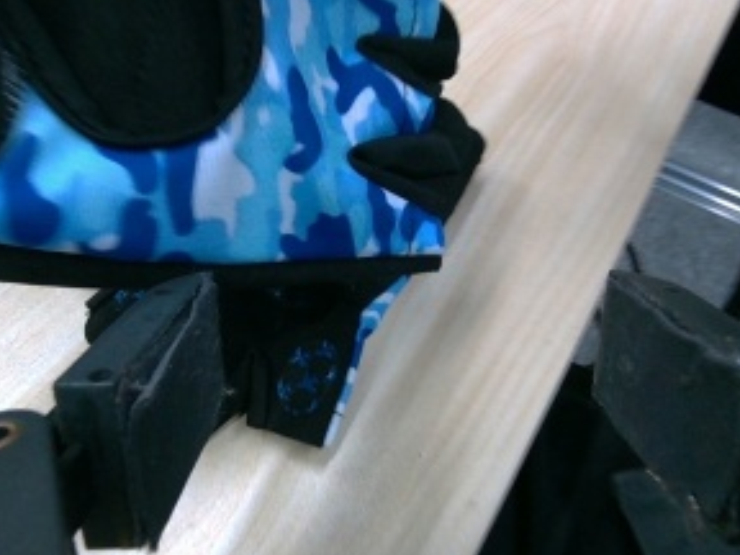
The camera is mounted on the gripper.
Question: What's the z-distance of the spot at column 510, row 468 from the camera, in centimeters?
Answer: 13.4 cm

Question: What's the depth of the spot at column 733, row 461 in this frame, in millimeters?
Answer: 67 mm

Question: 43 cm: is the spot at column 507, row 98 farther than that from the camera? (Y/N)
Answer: N

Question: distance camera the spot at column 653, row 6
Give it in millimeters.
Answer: 258 mm

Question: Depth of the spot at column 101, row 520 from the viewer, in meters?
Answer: 0.066 m

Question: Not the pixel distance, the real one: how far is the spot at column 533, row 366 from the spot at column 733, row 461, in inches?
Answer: 3.3 in

